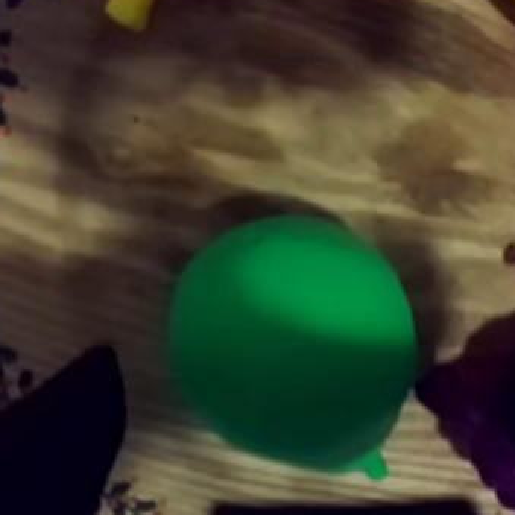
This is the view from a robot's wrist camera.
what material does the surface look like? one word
wood
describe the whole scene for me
A smooth, rounded green object with a small nub sits near the middle of a dim, blurry scene. A dark purple bumpy thing is at the right edge and a bit of something yellow shows at the top. Dark shapes, probably the gripper, poke in at the lower left and bottom.
Grasp planning: width of the object near (292, 336)? Report lengths in metres. Round it. Reply in plain English.
To fit around the object near (292, 336), the fingers should spread 0.06 meters.
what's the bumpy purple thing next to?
the smooth green rounded object
